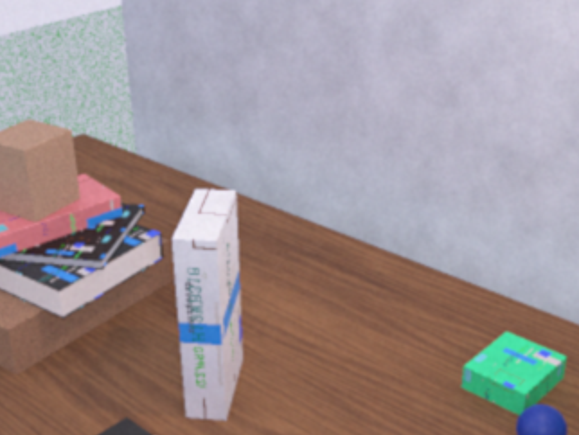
distance from camera to point (509,378) (cm)? 85.4 cm
Estimate the real-world distance between point (389,180) and the box at (209,302). (Unit: cm) 52.4 cm
Give me the range from the camera to the box at (209,302). (Unit: cm) 78.2 cm
